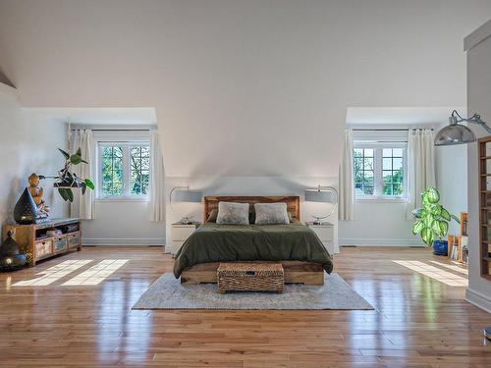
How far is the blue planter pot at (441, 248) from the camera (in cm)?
577.7
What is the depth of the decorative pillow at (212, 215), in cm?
549.6
